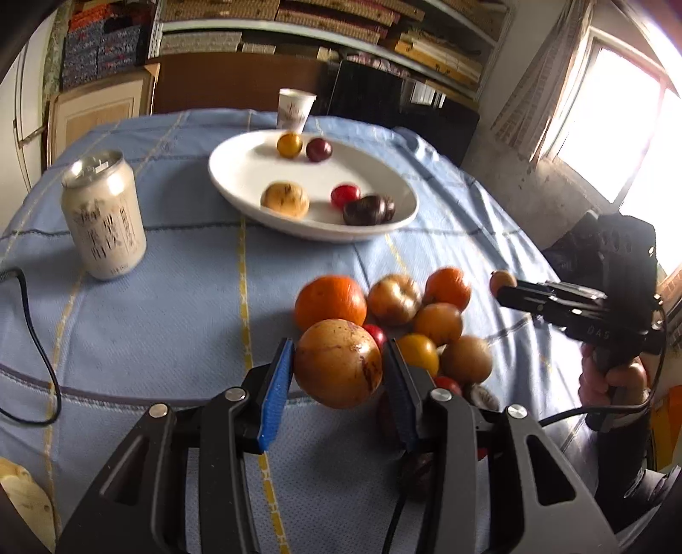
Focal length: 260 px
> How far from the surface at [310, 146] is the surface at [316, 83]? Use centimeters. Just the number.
101.2
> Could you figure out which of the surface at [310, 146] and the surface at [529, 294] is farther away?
surface at [310, 146]
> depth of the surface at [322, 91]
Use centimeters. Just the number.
104.3
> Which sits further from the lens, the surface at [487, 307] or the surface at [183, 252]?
surface at [487, 307]
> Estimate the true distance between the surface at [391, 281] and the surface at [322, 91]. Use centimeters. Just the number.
125.7
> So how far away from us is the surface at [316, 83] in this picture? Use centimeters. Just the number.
100.3
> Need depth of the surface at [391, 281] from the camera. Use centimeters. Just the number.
20.4
